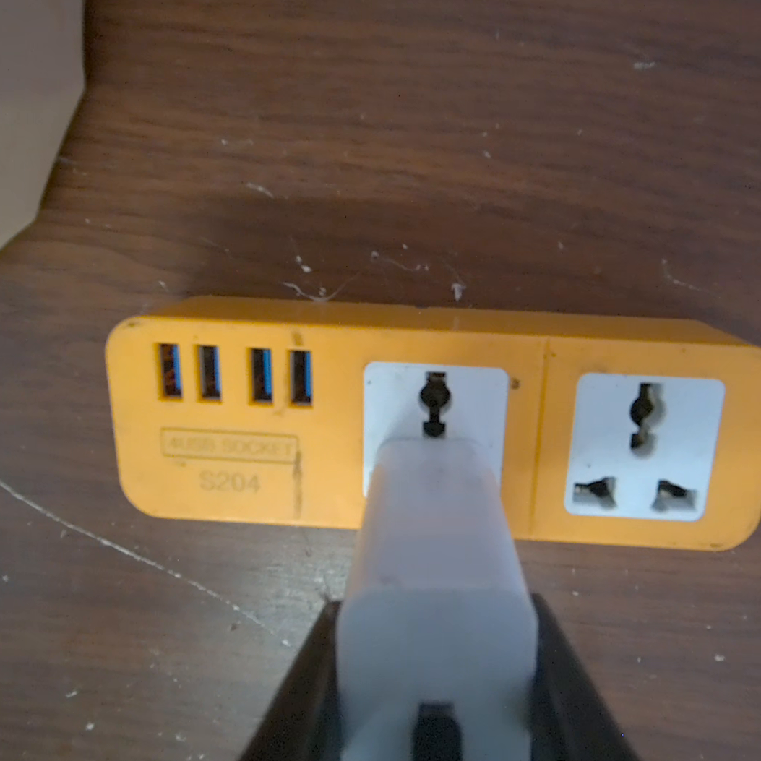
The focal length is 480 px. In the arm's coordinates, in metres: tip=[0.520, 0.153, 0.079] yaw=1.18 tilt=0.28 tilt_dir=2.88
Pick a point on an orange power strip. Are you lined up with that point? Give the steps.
Orange power strip: pixel (242, 471)
Spot straight below the gripper: (421, 630)
Error right in the picture ~ -0.045 m
Error up in the picture ~ 0.018 m
Picture right, in the arm's axes = (cos(yaw), sin(yaw)) = (cos(1.18), sin(1.18)) = (0.381, 0.925)
Picture up, in the arm's axes = (-sin(yaw), cos(yaw)) = (-0.925, 0.381)
Move = error right * picture right + error up * picture up = -0.045 * (0.381, 0.925) + 0.018 * (-0.925, 0.381) = (-0.034, -0.035) m
Target = tip + move = (0.520, 0.153) + (-0.034, -0.035) = (0.486, 0.118) m
Distance to move = sqrt((-0.034)**2 + (-0.035)**2) = 0.049 m
Lined up (within 0.02 m)? 0.049 >= 0.02, so no
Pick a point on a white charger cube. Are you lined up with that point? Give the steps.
White charger cube: pixel (433, 554)
Spot straight below the gripper: (421, 630)
Error right in the picture ~ 0.002 m
Error up in the picture ~ 0.027 m
Picture right, in the arm's axes = (cos(yaw), sin(yaw)) = (cos(1.18), sin(1.18)) = (0.381, 0.925)
Picture up, in the arm's axes = (-sin(yaw), cos(yaw)) = (-0.925, 0.381)
Move = error right * picture right + error up * picture up = 0.002 * (0.381, 0.925) + 0.027 * (-0.925, 0.381) = (-0.024, 0.012) m
Target = tip + move = (0.520, 0.153) + (-0.024, 0.012) = (0.496, 0.165) m
Distance to move = sqrt((-0.024)**2 + 0.012**2) = 0.027 m
Lined up (within 0.02 m)? 0.027 >= 0.02, so no
